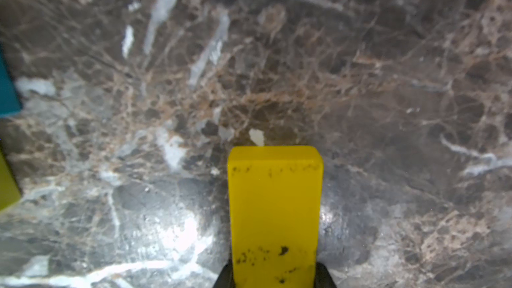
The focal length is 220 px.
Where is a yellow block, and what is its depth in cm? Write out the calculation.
Pixel: (275, 176)
Edges: (231, 242), (317, 242)
Span in the image = 317 - 231 = 86 px
Real span ~ 2.8 cm
Depth = focal length * real span / span in the image = 220 * 2.8 / 86 = 7.2 cm
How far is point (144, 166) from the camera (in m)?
0.08
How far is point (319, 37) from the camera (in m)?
0.07
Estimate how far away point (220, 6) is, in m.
0.07
